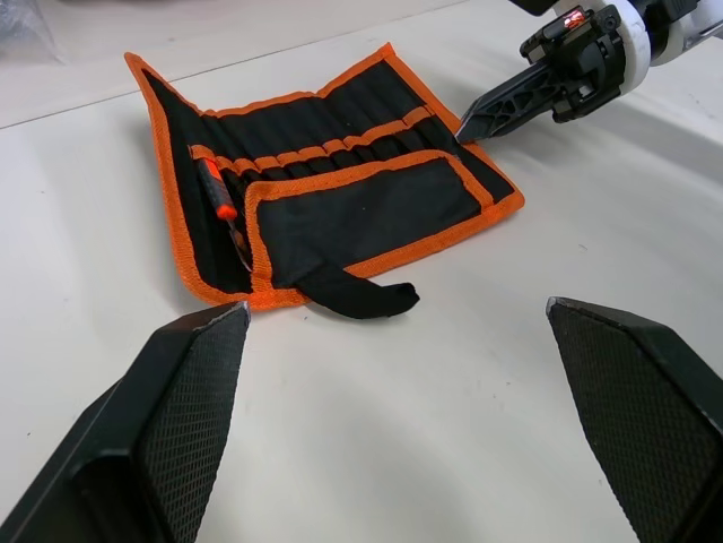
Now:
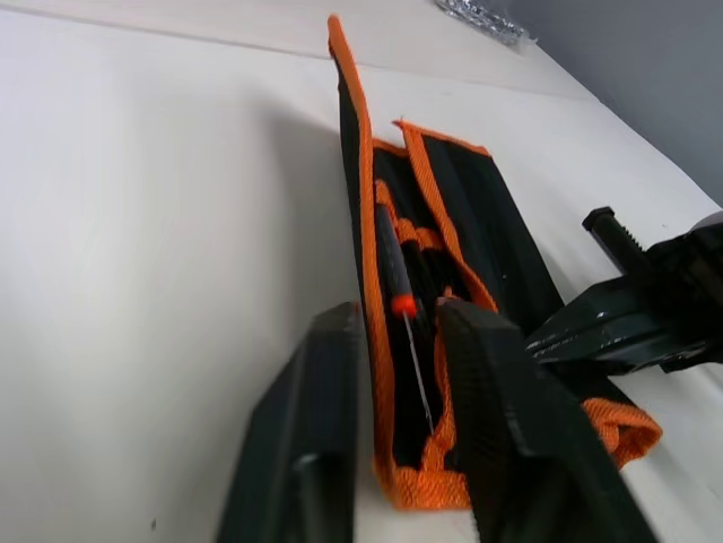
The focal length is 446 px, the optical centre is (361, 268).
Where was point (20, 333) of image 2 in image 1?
[128, 251]
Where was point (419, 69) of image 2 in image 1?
[343, 28]
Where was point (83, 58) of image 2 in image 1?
[110, 120]
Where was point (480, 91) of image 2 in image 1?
[403, 22]
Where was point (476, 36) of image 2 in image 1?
out of view
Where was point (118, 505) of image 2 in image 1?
[188, 301]
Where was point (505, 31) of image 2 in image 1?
out of view
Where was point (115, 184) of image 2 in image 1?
[149, 179]
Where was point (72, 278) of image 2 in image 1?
[142, 226]
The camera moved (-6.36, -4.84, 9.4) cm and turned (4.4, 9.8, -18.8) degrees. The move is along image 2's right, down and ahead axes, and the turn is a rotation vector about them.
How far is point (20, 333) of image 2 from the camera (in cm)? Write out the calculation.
Same point in image 1: (128, 251)
Lens distortion: small
Without the rotation = (128, 251) rotated by (-4.4, -9.8, 18.8) degrees = (39, 189)
Shift in y = 189 - 333 = -144 px
Pixels from centre = 189 - 268 = -79 px
Depth = (focal length · move down - pixels from centre · move ahead) / shift = (446 · (-4.84) - (-79) · 9.4) / (-144) = (-2158.64 - (-742.6)) / (-144) = -1416.04 / (-144) = 9.8 cm
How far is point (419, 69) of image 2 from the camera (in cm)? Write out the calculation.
Same point in image 1: (343, 28)
Lens distortion: small
Without the rotation = (343, 28) rotated by (-4.4, -9.8, 18.8) degrees = (340, 63)
Shift in x = 340 - 419 = -79 px
Pixels from centre = 340 - 361 = -21 px
Depth = (focal length · move right - pixels from centre · move ahead) / shift = (446 · (-6.36) - (-21) · 9.4) / (-79) = (-2836.56 - (-197.4)) / (-79) = -2639.16 / (-79) = 33.4 cm
